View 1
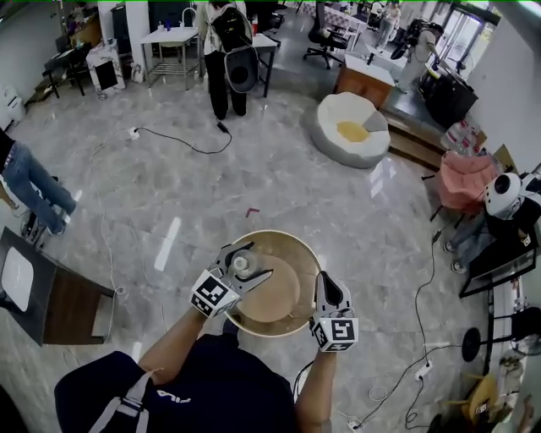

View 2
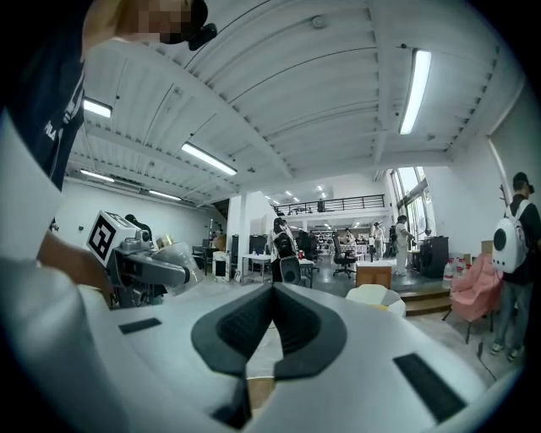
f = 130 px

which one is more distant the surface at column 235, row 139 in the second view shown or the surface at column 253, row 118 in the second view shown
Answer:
Measured from the camera, the farther of the surface at column 235, row 139 in the second view shown and the surface at column 253, row 118 in the second view shown is the surface at column 235, row 139 in the second view shown.
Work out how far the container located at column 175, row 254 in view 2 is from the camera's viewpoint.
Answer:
Relative to the camera, the container located at column 175, row 254 in view 2 sits at a depth of 0.5 feet.
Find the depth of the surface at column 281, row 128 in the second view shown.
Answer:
In camera coordinates, the surface at column 281, row 128 in the second view shown has a depth of 6.0 feet.
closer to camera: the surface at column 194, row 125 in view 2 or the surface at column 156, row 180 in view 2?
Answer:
The nearer to the camera, of the surface at column 194, row 125 in view 2 and the surface at column 156, row 180 in view 2, is the surface at column 194, row 125 in view 2.
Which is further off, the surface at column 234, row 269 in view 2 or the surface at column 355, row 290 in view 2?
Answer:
Of the surface at column 234, row 269 in view 2 and the surface at column 355, row 290 in view 2, the one sitting further away is the surface at column 234, row 269 in view 2.
